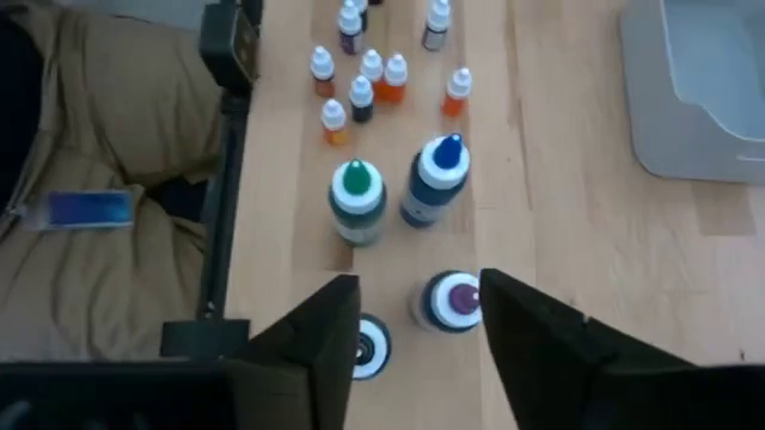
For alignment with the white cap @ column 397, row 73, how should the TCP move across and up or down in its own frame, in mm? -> Move the gripper 1 millimeter left and 55 millimeters up.
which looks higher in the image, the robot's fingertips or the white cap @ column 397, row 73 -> In the image, the white cap @ column 397, row 73 appears higher than the robot's fingertips.
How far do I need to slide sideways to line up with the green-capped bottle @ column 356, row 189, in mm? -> Best guess: 25 millimeters left.
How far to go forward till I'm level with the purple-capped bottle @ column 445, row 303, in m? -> 0.071 meters.
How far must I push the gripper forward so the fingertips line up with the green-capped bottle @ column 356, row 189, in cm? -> 10.0 centimeters forward.
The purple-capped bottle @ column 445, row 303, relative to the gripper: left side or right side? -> Right!
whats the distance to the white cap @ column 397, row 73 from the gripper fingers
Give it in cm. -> 22.7 centimeters away.
